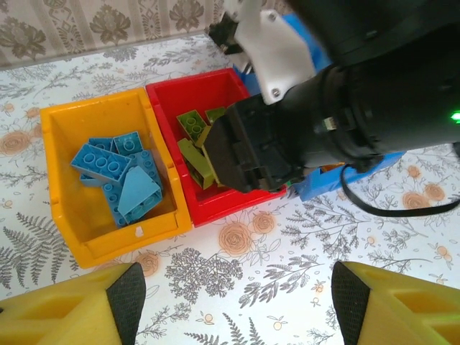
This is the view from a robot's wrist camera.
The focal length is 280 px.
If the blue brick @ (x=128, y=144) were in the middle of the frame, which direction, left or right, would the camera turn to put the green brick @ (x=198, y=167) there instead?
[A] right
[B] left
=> A
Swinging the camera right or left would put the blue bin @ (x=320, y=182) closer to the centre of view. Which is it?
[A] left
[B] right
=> B
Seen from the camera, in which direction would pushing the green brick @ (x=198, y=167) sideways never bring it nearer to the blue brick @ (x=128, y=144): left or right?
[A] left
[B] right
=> B
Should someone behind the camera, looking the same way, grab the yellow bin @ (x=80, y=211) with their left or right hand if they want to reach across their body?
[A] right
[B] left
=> A
